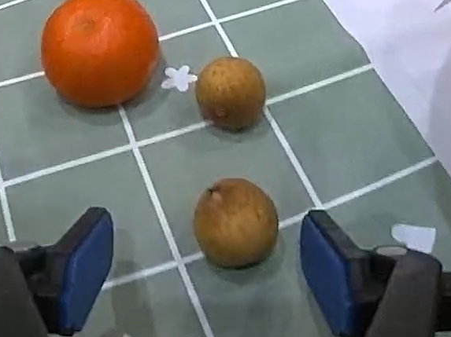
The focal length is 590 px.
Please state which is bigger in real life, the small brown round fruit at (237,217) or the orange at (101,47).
The orange.

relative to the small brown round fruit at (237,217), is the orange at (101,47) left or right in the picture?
Left.

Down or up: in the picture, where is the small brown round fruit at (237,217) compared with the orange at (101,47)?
Down.

